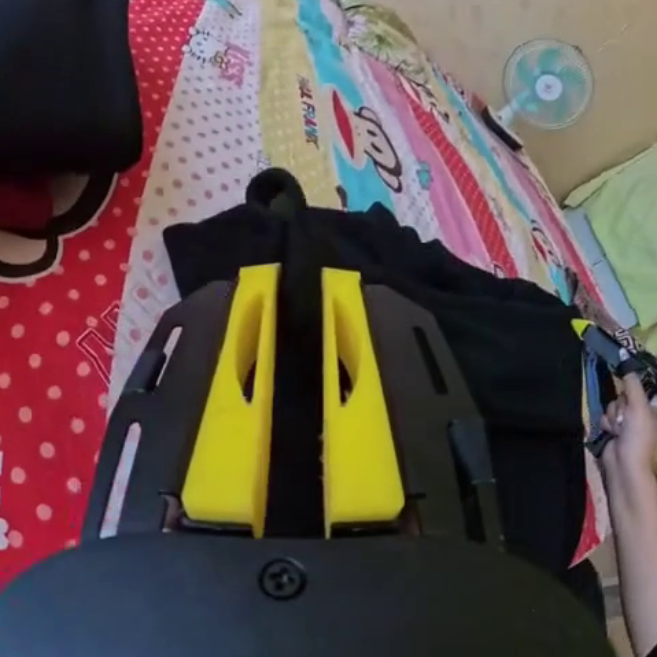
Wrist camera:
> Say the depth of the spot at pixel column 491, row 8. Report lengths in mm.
1222 mm
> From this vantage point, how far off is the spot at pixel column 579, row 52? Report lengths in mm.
1110 mm
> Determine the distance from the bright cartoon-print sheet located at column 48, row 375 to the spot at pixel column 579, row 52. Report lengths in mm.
1865 mm
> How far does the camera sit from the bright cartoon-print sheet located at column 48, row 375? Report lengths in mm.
191 mm
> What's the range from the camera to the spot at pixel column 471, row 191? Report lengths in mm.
824 mm
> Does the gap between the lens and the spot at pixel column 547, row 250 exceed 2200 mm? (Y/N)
N
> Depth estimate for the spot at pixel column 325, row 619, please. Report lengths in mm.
48 mm
